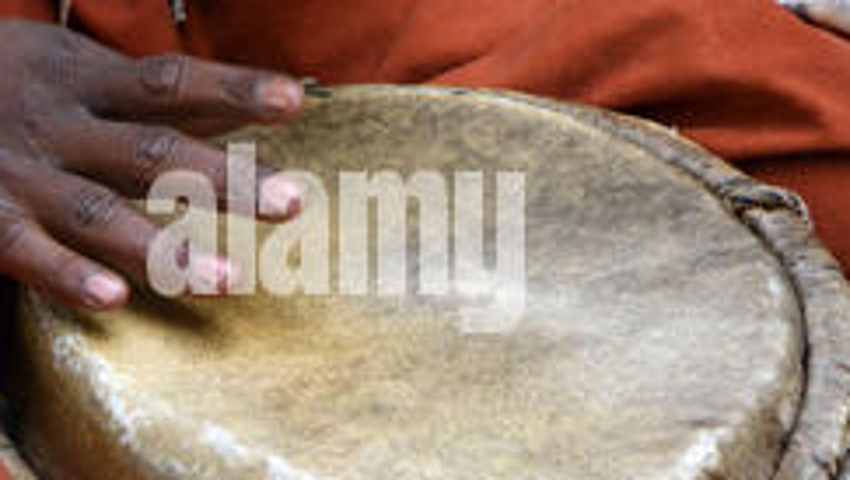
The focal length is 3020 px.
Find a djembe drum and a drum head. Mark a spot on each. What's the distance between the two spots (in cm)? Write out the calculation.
Djembe drum: pixel (466, 474), depth ≈ 110.4 cm
Drum head: pixel (435, 383), depth ≈ 115.1 cm
Gap in the image plane ≈ 3.3 cm
Depth gap = 115.1 - 110.4 = 4.7 cm
Total distance = √(gap in the image plane² + depth gap²) = √(3.3² + 4.7²) = 5.7 cm
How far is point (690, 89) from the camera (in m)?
1.34
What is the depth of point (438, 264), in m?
1.21
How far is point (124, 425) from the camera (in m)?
1.13
